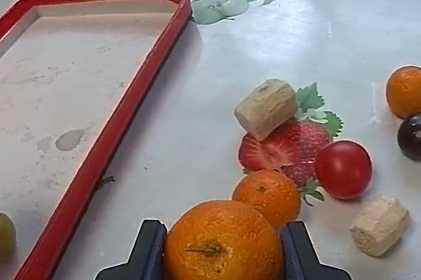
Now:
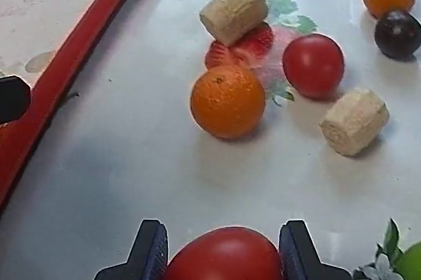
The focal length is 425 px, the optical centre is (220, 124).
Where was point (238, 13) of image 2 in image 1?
[272, 112]
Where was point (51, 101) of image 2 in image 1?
[90, 186]
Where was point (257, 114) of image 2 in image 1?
[293, 217]
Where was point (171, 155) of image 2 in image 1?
hidden
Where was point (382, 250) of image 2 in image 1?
out of view
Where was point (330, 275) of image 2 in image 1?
on the gripper
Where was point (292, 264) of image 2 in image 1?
on the gripper
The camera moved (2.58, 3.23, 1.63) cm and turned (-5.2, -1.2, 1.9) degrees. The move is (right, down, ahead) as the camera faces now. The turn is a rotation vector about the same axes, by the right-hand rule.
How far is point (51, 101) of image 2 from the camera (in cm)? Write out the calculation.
In image 1: (90, 186)
Lens distortion: too large to triangulate
Depth by eye ≈ 23.6 cm
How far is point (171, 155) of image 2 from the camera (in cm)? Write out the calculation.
In image 1: hidden, so can't triangulate
Depth by eye ≈ 21.3 cm
